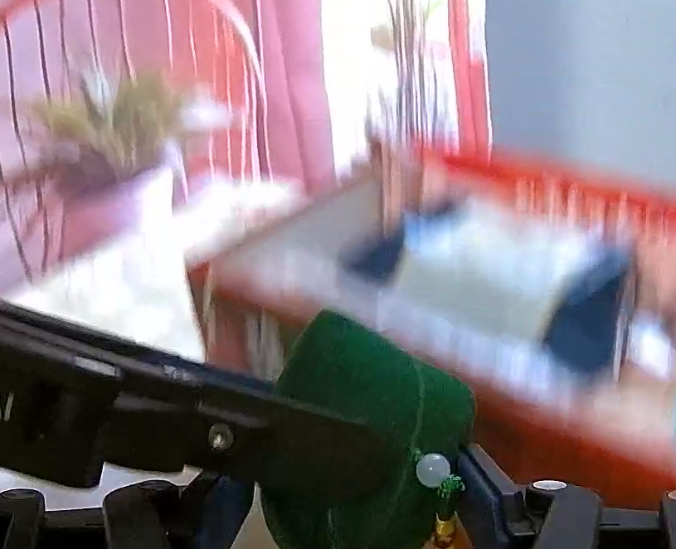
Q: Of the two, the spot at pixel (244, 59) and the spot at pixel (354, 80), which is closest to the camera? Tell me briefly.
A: The spot at pixel (244, 59) is the nearer one.
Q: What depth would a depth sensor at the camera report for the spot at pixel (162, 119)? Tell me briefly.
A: It's about 26.3 inches away.
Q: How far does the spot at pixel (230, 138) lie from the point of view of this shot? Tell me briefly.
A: Somewhere near 29.3 inches.
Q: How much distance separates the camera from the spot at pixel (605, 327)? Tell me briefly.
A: The camera is 11.0 inches from the spot at pixel (605, 327).
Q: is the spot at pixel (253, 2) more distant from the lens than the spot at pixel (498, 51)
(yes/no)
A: No.
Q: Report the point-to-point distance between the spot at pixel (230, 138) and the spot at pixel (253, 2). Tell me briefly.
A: ~6.8 inches
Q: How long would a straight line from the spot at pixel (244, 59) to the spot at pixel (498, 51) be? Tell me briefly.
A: Best guess: 57.2 inches.
